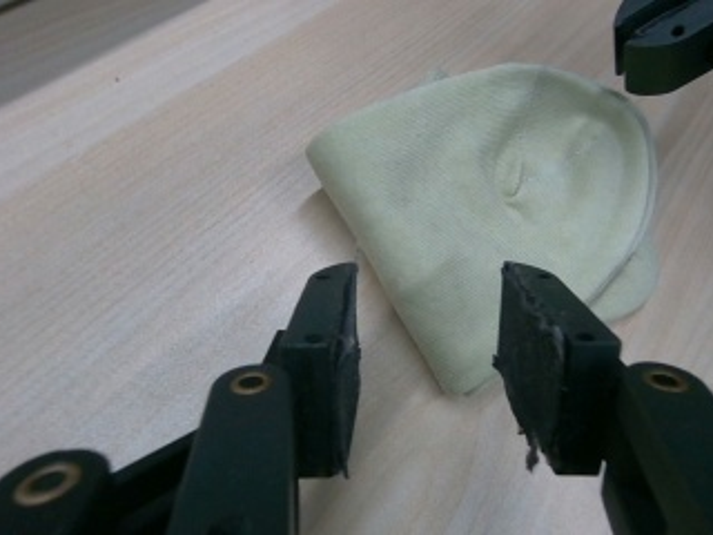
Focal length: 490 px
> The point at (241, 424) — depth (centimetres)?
~6.2 cm
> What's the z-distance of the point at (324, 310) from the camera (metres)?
~0.083 m
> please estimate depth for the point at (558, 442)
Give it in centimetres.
~7.0 cm
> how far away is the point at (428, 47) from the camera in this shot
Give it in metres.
~0.187 m
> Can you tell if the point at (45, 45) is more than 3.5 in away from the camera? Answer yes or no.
Yes
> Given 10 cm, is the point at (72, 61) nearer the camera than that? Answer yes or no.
No
